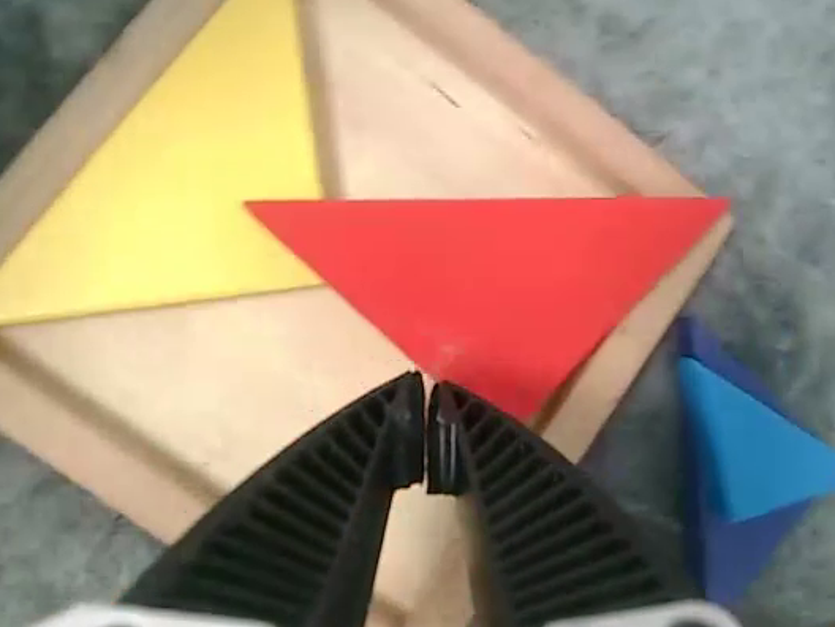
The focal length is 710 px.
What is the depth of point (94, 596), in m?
0.140
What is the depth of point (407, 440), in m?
0.113
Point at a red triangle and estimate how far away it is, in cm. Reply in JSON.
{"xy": [494, 293], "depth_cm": 14.7}
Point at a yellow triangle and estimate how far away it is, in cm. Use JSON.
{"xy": [151, 228], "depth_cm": 13.7}
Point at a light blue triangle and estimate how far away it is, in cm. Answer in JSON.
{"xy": [766, 466], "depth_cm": 14.7}
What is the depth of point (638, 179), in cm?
15.3
